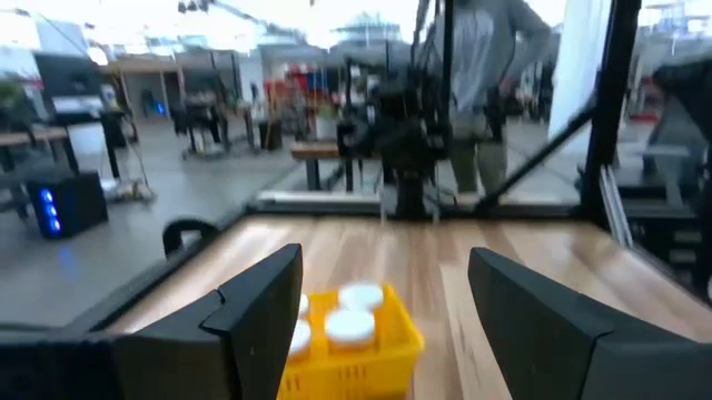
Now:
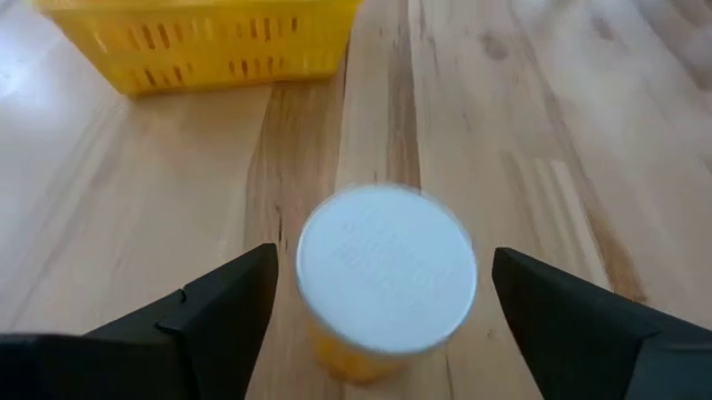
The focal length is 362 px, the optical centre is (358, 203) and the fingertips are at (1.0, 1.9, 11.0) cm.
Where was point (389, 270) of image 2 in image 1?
out of view
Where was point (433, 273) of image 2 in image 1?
out of view
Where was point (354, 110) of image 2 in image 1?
out of view
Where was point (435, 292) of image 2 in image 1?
out of view
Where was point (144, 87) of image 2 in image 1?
out of view
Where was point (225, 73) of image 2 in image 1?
[331, 398]
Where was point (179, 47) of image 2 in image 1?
[305, 388]
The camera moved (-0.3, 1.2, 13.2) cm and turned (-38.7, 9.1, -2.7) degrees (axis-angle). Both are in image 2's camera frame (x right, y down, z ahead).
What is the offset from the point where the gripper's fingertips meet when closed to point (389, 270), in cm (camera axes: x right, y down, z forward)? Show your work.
Match in image 1: out of view, so can't triangulate
Depth by eye ≈ 9.5 cm
Right of the camera = (x - centre x) * depth / focal length = (389 - 358) * 9.5 / 362 = 0.8 cm
Down from the camera = (y - centre y) * depth / focal length = (270 - 203) * 9.5 / 362 = 1.8 cm
From the fingertips = (right, down, depth) - fingertips = (0.8, 1.8, 9.5) - (1.0, 1.9, 11.0) = (-0.2, -0.1, -1.5) cm
Between the fingers? yes
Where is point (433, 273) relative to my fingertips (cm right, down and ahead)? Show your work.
Match in image 1: out of view, so can't triangulate
Depth by eye ≈ 9.5 cm
Right of the camera = (x - centre x) * depth / focal length = (433 - 358) * 9.5 / 362 = 2.0 cm
Down from the camera = (y - centre y) * depth / focal length = (273 - 203) * 9.5 / 362 = 1.8 cm
From the fingertips = (right, down, depth) - fingertips = (2.0, 1.8, 9.5) - (1.0, 1.9, 11.0) = (1.0, -0.1, -1.5) cm
Between the fingers? yes
